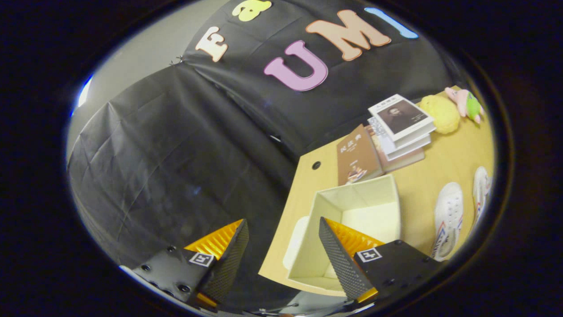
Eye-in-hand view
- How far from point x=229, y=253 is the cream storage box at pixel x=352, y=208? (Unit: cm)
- 38.8 centimetres
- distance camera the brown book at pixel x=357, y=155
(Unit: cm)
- 46.2 centimetres
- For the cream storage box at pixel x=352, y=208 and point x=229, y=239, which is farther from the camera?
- The cream storage box at pixel x=352, y=208
